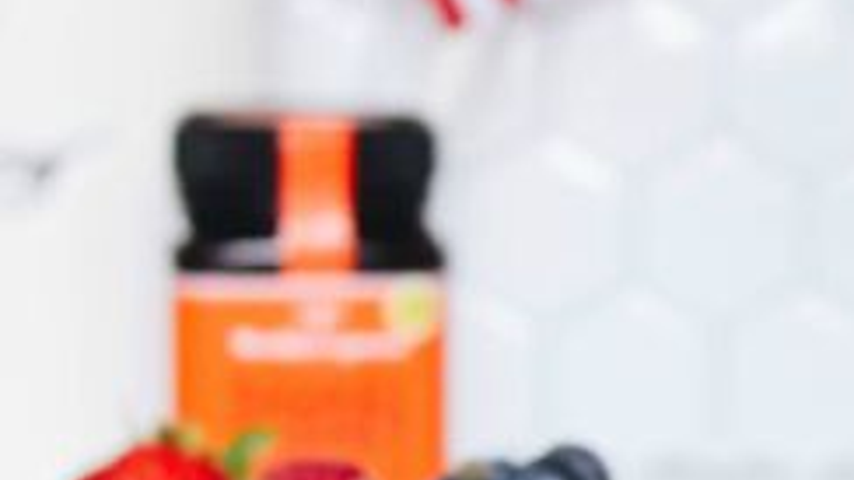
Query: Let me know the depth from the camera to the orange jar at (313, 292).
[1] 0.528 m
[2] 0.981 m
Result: 2
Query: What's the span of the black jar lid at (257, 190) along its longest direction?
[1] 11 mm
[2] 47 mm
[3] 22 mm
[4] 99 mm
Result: 2
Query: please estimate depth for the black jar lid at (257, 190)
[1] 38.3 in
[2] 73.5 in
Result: 1
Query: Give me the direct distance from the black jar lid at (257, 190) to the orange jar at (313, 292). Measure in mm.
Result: 22 mm
